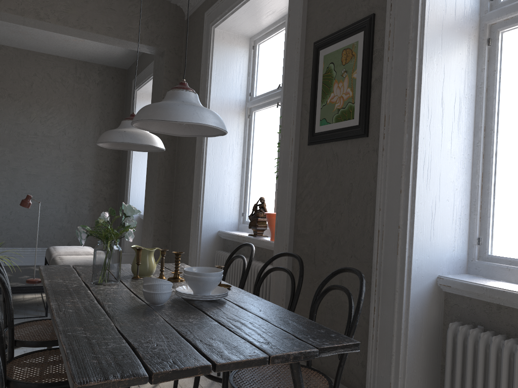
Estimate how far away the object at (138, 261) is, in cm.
245.5
